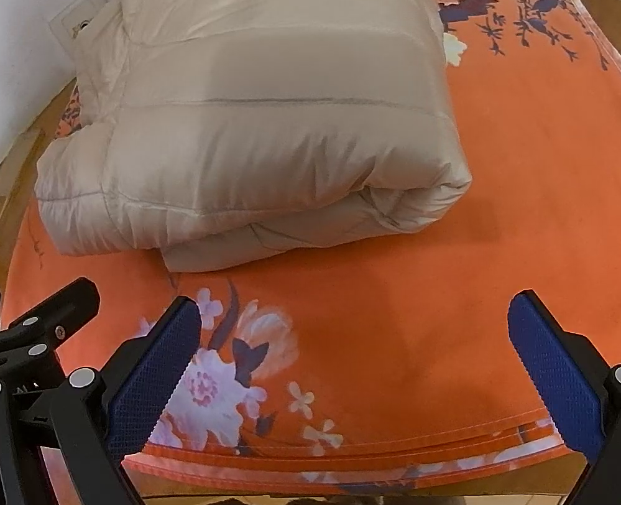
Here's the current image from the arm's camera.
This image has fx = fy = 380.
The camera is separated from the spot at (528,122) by 21 cm.
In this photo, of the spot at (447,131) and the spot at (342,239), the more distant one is the spot at (342,239).
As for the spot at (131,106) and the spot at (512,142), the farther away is the spot at (512,142).
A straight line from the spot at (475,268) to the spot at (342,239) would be 7 cm long.
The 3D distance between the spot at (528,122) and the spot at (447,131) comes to 12 cm.
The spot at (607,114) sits 19 cm from the camera.
